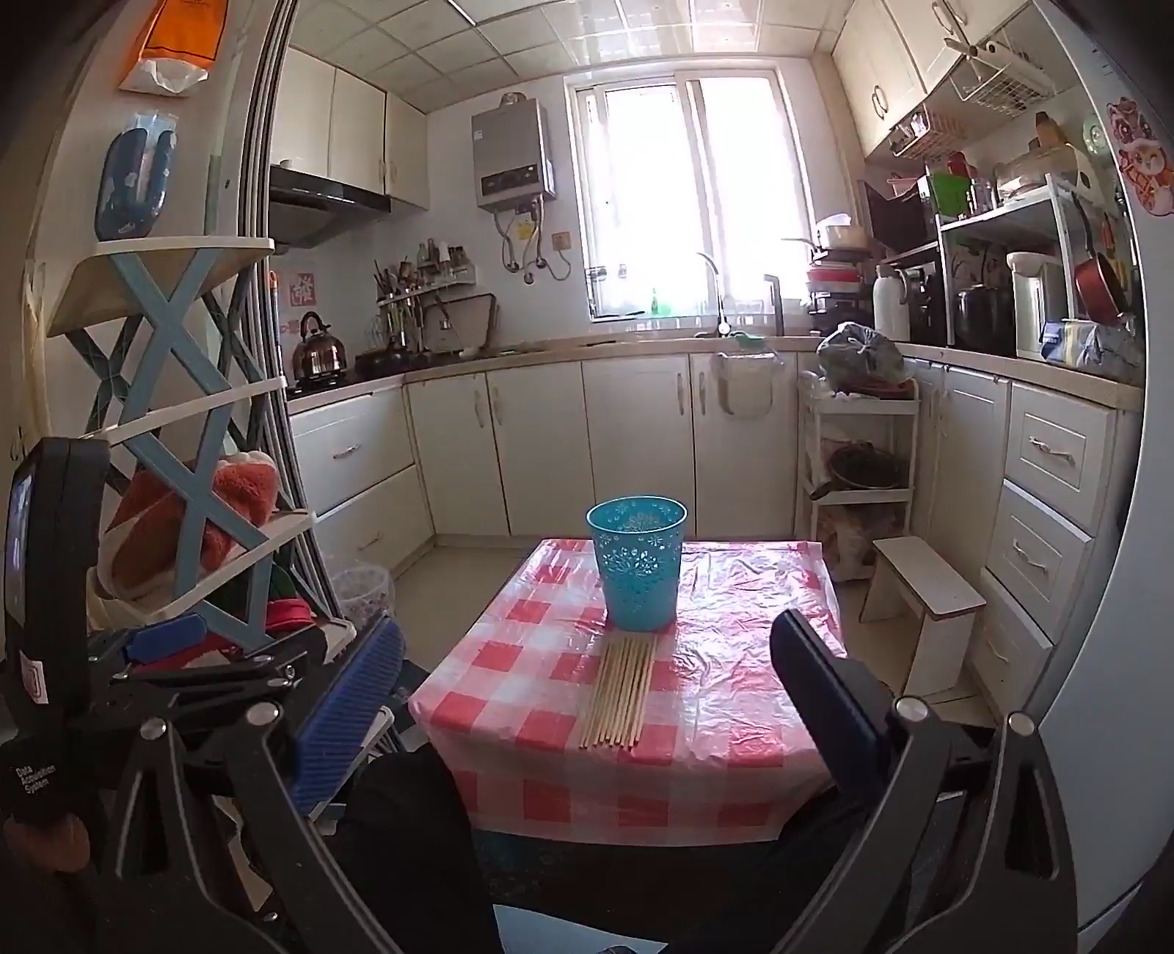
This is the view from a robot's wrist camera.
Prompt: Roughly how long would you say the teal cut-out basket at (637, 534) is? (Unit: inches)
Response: Best guess, 7.5 in.

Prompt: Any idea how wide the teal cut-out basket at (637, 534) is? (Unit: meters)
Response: Approximately 0.106 m.

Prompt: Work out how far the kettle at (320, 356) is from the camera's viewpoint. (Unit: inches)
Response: 57.3 in from the camera.

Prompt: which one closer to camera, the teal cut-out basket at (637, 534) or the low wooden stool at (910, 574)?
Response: The teal cut-out basket is the nearer one.

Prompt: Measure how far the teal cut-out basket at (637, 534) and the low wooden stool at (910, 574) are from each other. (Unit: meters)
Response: About 0.786 m, straight-line.

